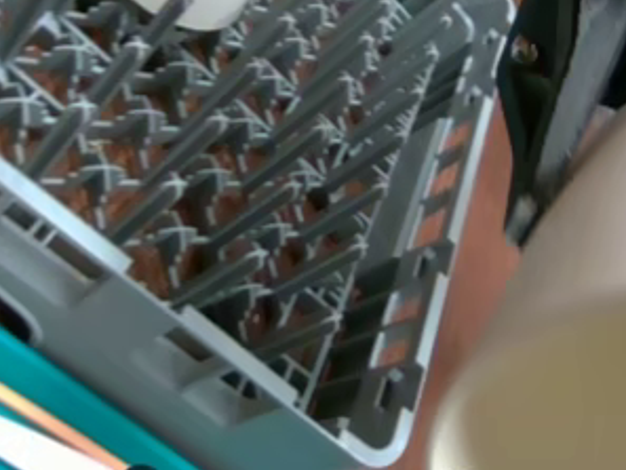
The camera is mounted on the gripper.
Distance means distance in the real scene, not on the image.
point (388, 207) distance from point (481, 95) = 12.6 cm
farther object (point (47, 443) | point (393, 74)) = point (393, 74)
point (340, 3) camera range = 59.1 cm
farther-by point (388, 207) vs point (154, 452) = 16.9 cm
